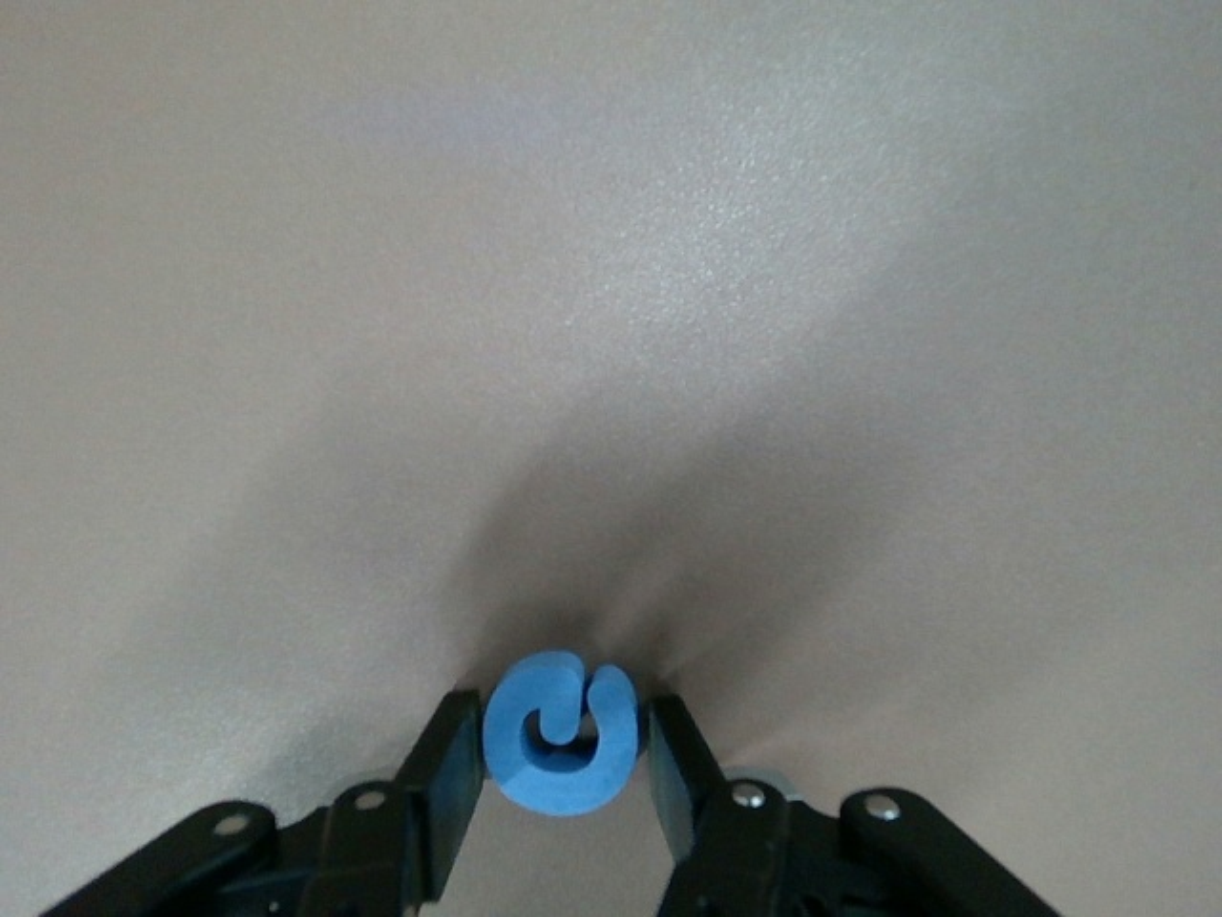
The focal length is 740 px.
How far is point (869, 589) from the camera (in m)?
0.150
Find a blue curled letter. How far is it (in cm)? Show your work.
Location: (548, 778)
Edge pixels: (561, 652), (561, 814)
Span in pixels = 814 - 652 = 162 px
Actual span ≈ 3.3 cm
Distance = focal length * actual span / span in pixels = 740 * 3.3 / 162 = 15.1 cm
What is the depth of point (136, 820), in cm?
16.0
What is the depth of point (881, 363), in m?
0.146
